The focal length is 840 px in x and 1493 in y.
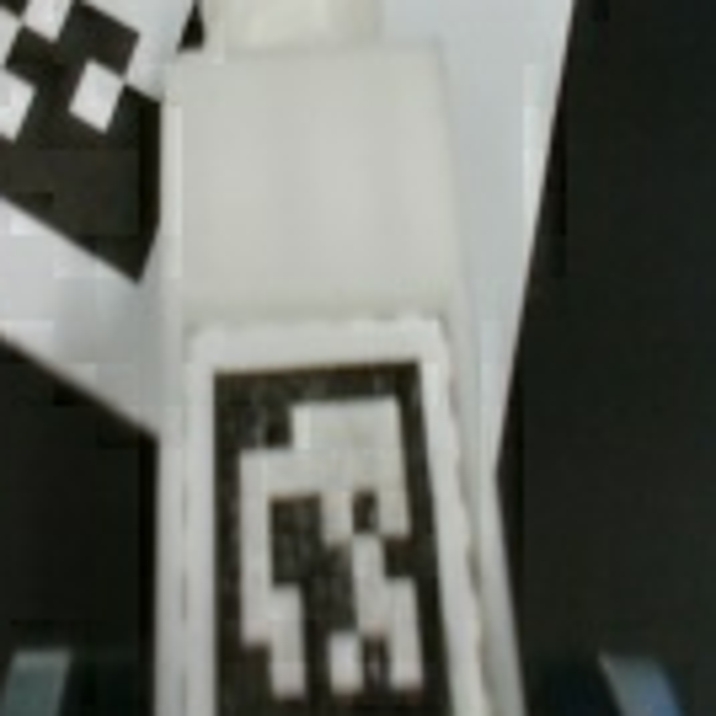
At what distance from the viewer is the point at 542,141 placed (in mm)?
129

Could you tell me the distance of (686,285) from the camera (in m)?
0.124

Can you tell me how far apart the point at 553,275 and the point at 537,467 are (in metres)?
0.018

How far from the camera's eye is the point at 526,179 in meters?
0.127

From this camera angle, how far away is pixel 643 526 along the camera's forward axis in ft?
0.371

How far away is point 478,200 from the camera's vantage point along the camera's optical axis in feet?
0.409

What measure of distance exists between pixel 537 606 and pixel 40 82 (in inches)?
3.25

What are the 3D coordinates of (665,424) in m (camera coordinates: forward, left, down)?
(0.118, -0.041, 0.005)

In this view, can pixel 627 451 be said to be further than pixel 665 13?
No

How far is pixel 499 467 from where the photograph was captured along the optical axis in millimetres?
113

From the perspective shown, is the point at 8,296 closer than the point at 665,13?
Yes

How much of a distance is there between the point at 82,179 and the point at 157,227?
1.2cm

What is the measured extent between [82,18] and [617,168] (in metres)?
0.082

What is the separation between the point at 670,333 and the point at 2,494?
0.091 metres

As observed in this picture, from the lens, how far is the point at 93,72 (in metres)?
0.125

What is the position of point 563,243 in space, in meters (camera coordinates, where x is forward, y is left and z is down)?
(0.124, -0.029, -0.009)

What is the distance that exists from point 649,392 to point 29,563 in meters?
0.082

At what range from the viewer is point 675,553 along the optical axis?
0.368 feet

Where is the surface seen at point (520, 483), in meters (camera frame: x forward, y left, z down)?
(0.113, -0.021, 0.009)

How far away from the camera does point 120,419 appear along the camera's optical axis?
11.0 centimetres

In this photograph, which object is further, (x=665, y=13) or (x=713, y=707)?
(x=665, y=13)
